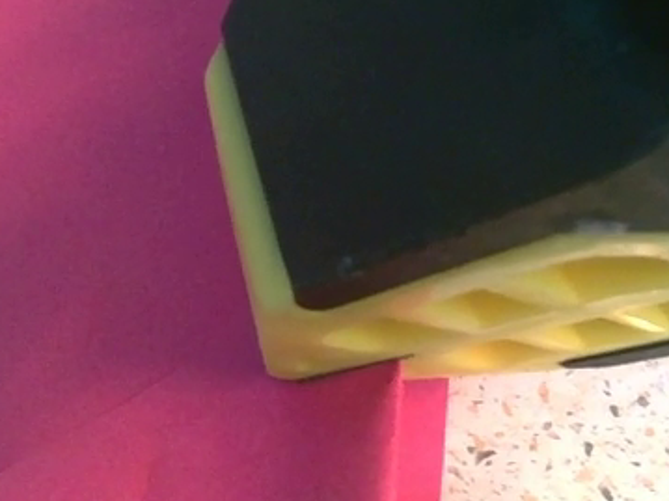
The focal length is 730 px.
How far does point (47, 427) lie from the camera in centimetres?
11.1

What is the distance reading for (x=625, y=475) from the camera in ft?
0.405

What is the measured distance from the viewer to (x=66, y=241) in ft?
0.429

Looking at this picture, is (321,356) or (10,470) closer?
(321,356)

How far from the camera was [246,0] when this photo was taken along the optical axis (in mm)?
77

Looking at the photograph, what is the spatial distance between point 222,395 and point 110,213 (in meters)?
0.043

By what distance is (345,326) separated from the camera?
0.223 feet

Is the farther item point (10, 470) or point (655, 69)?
point (10, 470)

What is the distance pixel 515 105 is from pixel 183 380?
8.6cm

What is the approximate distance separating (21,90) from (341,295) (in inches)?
4.60

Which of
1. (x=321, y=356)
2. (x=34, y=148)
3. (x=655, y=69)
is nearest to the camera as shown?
(x=655, y=69)

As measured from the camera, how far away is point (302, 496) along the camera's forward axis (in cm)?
10.3

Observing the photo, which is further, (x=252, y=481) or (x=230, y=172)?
(x=252, y=481)

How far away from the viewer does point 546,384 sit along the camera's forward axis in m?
0.131

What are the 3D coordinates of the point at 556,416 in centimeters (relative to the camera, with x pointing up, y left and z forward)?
(-3.0, -4.0, 12.8)

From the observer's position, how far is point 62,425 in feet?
0.366

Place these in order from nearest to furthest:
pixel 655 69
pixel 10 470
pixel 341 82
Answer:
pixel 655 69 < pixel 341 82 < pixel 10 470

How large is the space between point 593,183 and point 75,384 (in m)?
0.098

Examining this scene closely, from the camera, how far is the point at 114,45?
0.532 ft

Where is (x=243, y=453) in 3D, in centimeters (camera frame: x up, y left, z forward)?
(-3.2, 1.4, 11.0)

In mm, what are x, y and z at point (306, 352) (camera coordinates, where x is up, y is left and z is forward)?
(-11, 3, 79)
